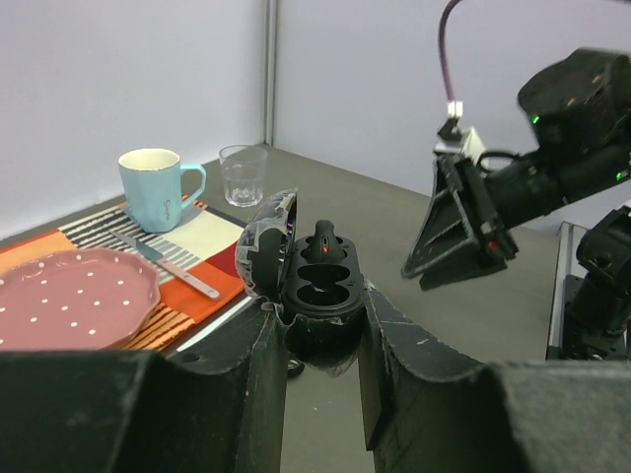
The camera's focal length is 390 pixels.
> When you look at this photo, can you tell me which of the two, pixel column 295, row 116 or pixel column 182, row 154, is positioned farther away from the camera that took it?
pixel column 295, row 116
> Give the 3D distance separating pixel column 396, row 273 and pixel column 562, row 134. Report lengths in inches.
12 inches
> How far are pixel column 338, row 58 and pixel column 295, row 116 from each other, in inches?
7 inches
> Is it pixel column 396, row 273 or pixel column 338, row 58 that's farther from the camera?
pixel column 338, row 58
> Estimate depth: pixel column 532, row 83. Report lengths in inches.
12 inches
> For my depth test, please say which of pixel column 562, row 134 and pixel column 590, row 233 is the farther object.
pixel column 590, row 233
